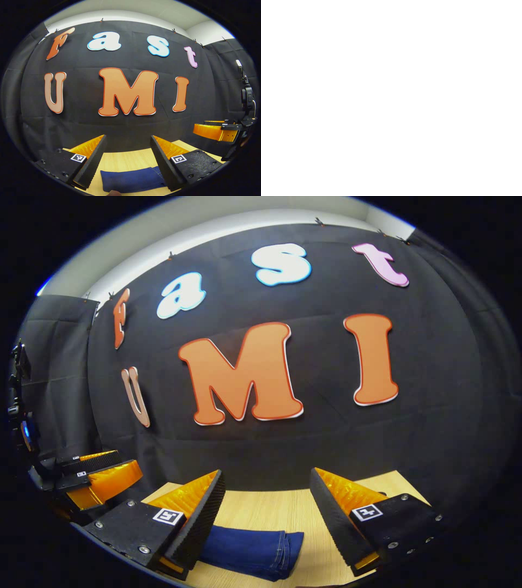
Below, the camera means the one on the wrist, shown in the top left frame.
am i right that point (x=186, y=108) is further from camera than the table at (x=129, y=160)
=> Yes
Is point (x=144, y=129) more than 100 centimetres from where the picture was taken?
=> No
